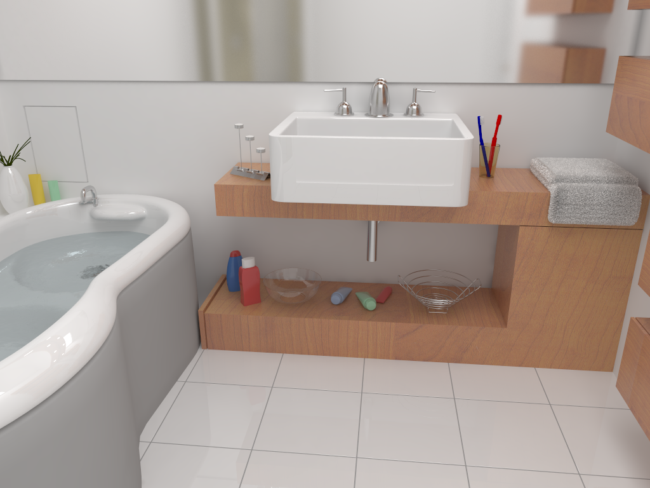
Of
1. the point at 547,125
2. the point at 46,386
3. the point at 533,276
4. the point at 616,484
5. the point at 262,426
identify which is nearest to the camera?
the point at 46,386

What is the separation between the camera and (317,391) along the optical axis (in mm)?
2067

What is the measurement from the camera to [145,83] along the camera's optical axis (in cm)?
233

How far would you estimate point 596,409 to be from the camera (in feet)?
6.45

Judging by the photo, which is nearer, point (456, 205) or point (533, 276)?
point (456, 205)

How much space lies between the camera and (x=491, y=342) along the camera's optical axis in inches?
86.1

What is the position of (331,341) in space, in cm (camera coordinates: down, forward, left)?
(39, 226, -2)

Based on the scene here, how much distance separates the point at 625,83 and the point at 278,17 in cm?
125

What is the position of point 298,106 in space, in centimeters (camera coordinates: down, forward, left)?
(-56, 229, 11)

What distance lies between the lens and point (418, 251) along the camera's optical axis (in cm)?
246

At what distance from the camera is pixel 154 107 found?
2.36 m

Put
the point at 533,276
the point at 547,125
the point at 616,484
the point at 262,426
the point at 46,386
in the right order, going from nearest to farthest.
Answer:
1. the point at 46,386
2. the point at 616,484
3. the point at 262,426
4. the point at 533,276
5. the point at 547,125

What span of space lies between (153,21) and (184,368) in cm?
137

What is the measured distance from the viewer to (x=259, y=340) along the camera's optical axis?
90.5 inches

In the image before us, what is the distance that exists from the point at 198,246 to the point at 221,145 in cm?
49

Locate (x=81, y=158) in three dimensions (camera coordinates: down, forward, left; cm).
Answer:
(-38, 248, 107)

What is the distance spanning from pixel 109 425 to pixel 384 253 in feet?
4.75

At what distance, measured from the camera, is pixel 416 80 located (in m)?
2.20

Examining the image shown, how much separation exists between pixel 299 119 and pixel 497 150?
0.76m

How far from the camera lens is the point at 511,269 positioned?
2114 millimetres

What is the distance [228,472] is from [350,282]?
1.07 meters

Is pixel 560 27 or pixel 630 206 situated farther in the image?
pixel 560 27

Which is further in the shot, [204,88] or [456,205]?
[204,88]
